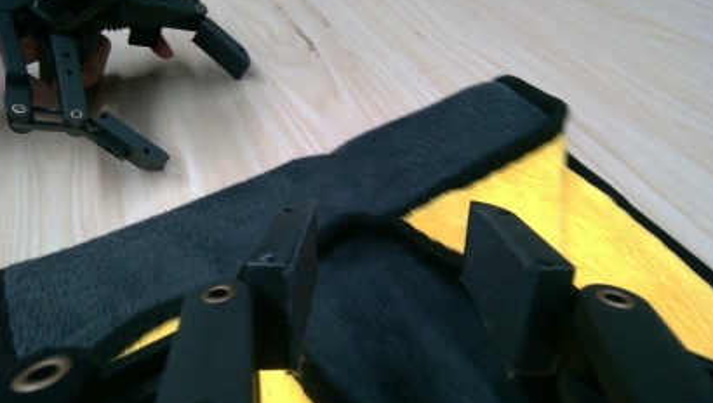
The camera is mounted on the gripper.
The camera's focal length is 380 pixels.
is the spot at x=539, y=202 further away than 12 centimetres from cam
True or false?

True

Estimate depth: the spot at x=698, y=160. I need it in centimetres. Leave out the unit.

20.8

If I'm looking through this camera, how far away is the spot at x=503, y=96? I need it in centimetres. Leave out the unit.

22.4

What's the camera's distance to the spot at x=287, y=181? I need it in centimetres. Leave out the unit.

20.6

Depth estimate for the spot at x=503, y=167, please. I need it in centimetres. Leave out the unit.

20.5

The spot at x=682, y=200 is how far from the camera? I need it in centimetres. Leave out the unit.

19.3

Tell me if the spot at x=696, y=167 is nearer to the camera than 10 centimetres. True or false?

False

